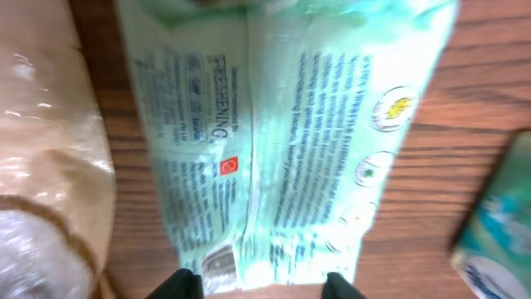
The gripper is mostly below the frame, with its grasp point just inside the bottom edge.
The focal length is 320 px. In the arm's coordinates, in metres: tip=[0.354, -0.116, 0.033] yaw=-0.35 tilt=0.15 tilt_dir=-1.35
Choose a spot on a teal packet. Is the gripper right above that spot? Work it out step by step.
Teal packet: pixel (510, 255)
Going straight down, the gripper lands at: (251, 237)
Offset right in the image ≈ 0.103 m
Offset up in the image ≈ -0.013 m
Image right, in the arm's axes = (cos(yaw), sin(yaw)) = (cos(-0.35), sin(-0.35)) = (0.939, -0.343)
Image up, in the arm's axes = (-sin(yaw), cos(yaw)) = (0.343, 0.939)
Move = offset right × image right + offset up × image up = 0.103 × (0.939, -0.343) + (-0.013) × (0.343, 0.939) = (0.092, -0.048) m
Target = tip + move = (0.354, -0.116) + (0.092, -0.048) = (0.446, -0.164) m
Distance to move = √(0.092² + (-0.048)²) = 0.104 m
Lined up (within 0.02 m)? 0.104 ≥ 0.02, so no
